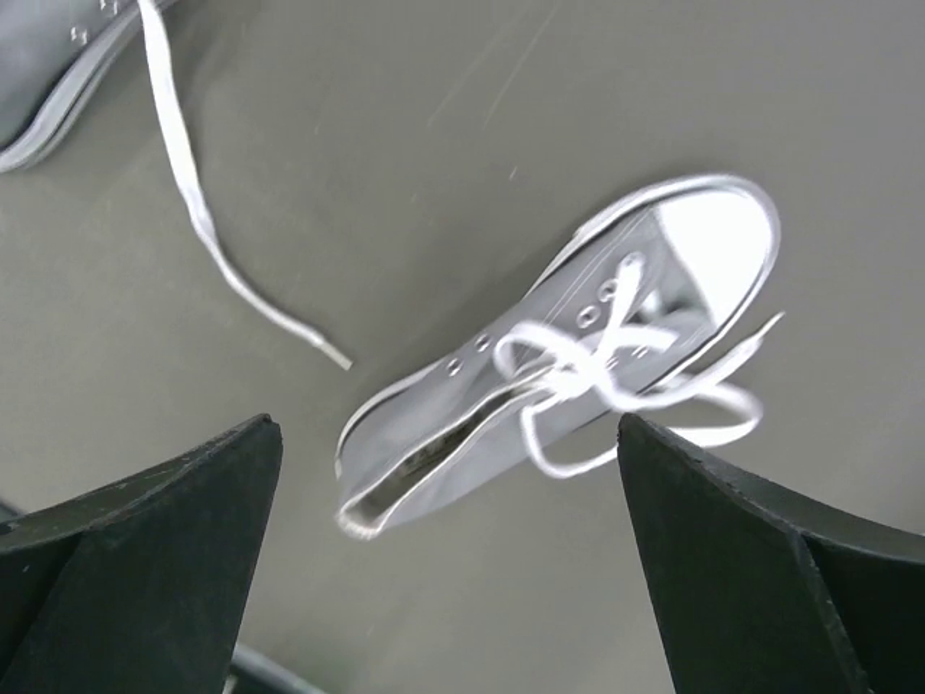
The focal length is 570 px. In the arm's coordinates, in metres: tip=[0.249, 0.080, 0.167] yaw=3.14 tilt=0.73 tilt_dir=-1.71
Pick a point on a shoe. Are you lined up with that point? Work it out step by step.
Shoe: at (659, 273)
Where the gripper would land if lowered vertically: (416, 345)
Gap right in the picture ≈ 0.109 m
Gap up in the picture ≈ 0.039 m
Picture right, in the arm's axes = (cos(yaw), sin(yaw)) = (cos(3.14), sin(3.14)) = (-1.000, 0.002)
Picture up, in the arm's axes = (-sin(yaw), cos(yaw)) = (-0.002, -1.000)
Move = gap right · picture right + gap up · picture up = 0.109 · (-1.000, 0.002) + 0.039 · (-0.002, -1.000) = (-0.109, -0.039) m
Target = tip + move = (0.249, 0.080) + (-0.109, -0.039) = (0.140, 0.041) m
Length of the move = √((-0.109)² + (-0.039)²) = 0.116 m
Lined up (within 0.02 m)? 0.116 ≥ 0.02, so no
